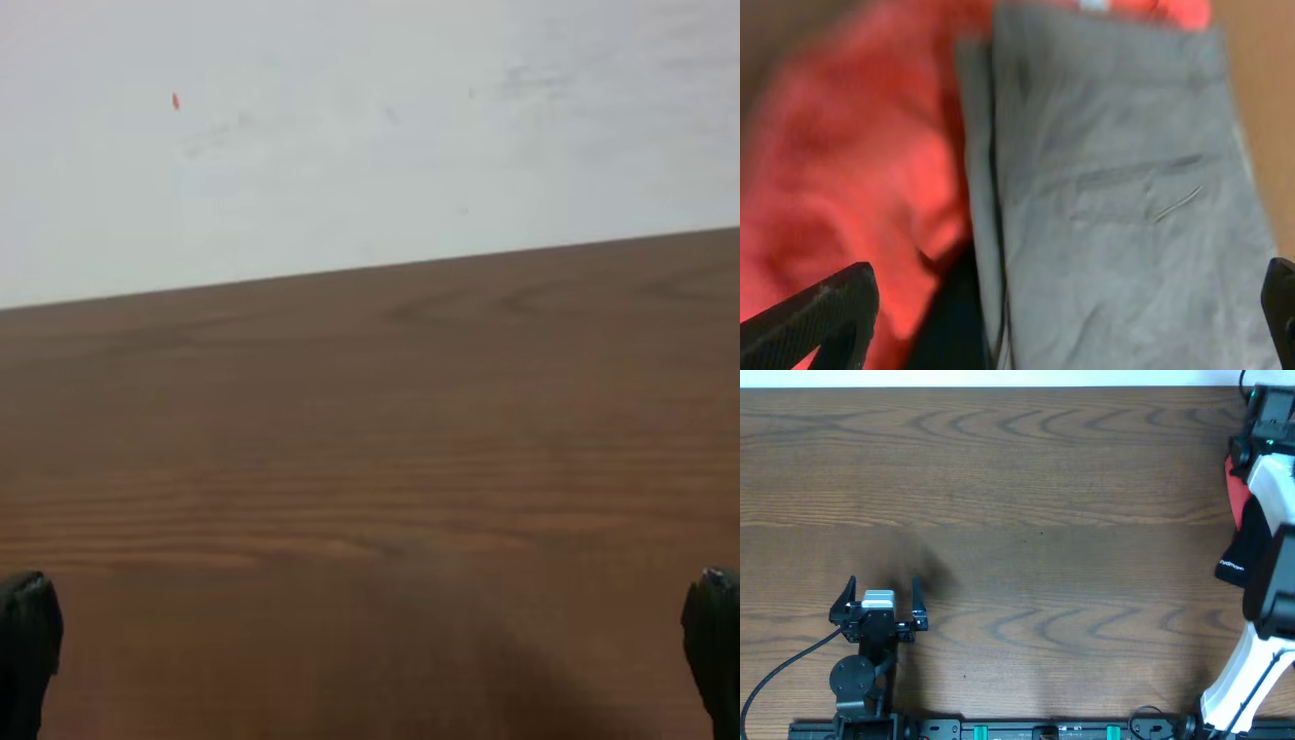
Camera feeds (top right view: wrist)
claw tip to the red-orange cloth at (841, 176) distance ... 11.1 centimeters.
